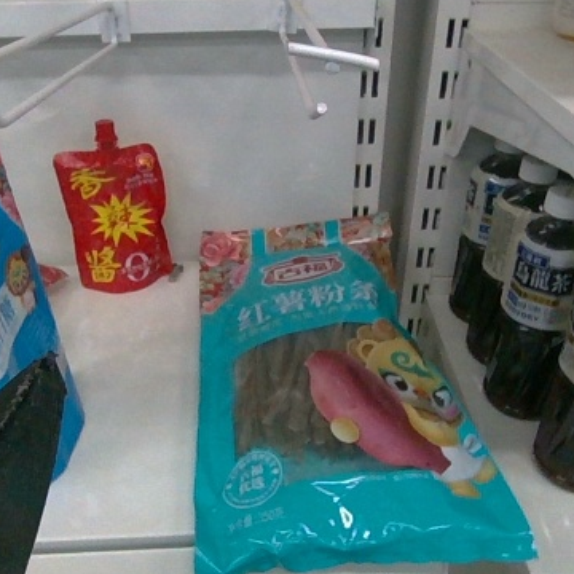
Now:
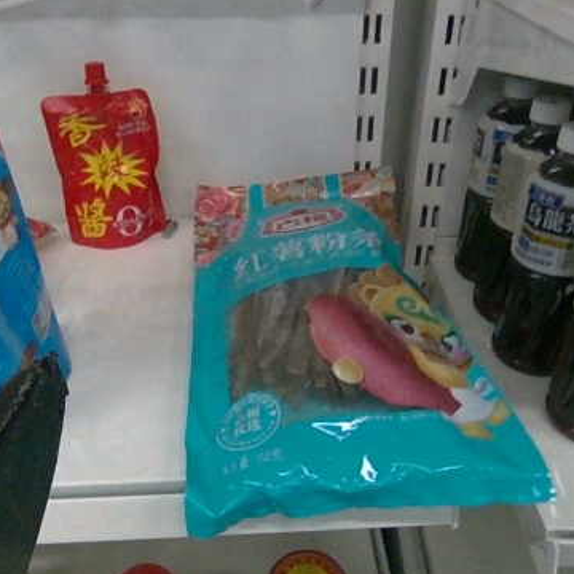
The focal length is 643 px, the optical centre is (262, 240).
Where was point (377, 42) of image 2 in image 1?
[374, 95]
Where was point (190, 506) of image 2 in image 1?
[199, 560]
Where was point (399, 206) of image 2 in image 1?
[396, 249]
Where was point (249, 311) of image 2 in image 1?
[252, 364]
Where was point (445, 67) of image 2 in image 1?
[439, 120]
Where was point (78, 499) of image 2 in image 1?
[93, 553]
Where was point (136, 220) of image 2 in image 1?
[143, 266]
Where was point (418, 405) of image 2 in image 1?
[410, 465]
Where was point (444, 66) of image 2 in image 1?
[438, 118]
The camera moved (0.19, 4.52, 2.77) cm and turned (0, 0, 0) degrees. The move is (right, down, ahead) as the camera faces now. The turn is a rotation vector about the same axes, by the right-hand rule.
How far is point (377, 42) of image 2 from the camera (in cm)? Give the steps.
In image 1: (374, 95)
Lens distortion: small
Without the rotation = (374, 95) rotated by (0, 0, 0) degrees = (374, 95)
Parallax in y = 95 - 42 = 53 px
Pixels from centre = 95 - 240 = -145 px
Depth = (focal length * move down - pixels from centre * move ahead) / parallax = (643 * 4.52 - (-145) * 2.77) / 53 = (2906.36 - (-401.65)) / 53 = 3308.01 / 53 = 62.4 cm
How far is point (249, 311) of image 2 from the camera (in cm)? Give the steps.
In image 1: (252, 364)
Lens distortion: small
Without the rotation = (252, 364) rotated by (0, 0, 0) degrees = (252, 364)
Parallax in y = 364 - 311 = 53 px
Pixels from centre = 364 - 240 = 124 px
Depth = (focal length * move down - pixels from centre * move ahead) / parallax = (643 * 4.52 - 124 * 2.77) / 53 = (2906.36 - 343.48) / 53 = 2562.88 / 53 = 48.4 cm
